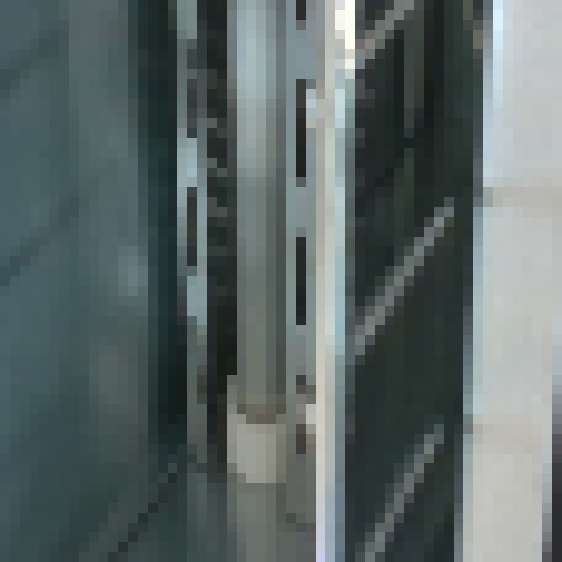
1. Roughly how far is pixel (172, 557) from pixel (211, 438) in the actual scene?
Roughly 2.3 cm.
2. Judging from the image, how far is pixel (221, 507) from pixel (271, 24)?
Roughly 8.0 cm.
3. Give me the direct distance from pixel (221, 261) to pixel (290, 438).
Roughly 3.2 cm.
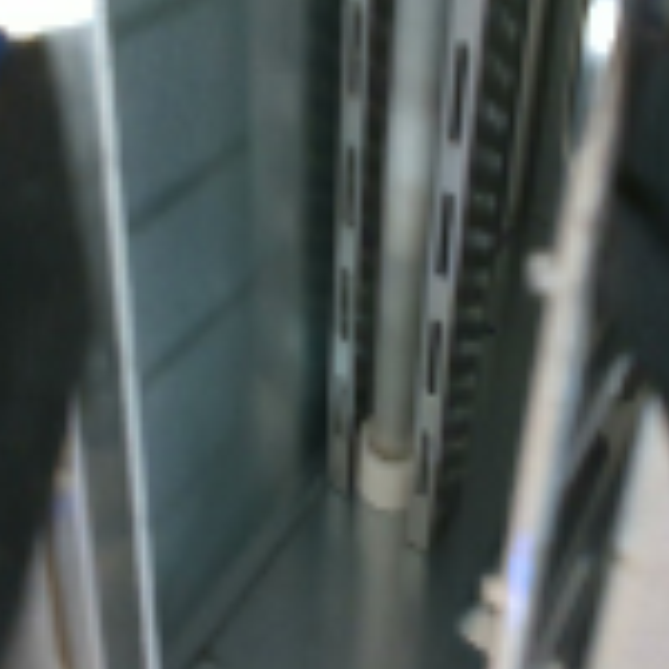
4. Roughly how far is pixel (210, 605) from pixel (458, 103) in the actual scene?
Roughly 10.5 cm.
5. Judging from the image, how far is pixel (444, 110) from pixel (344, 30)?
Roughly 2.8 cm.
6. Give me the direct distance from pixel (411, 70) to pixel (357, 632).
Roughly 9.9 cm.
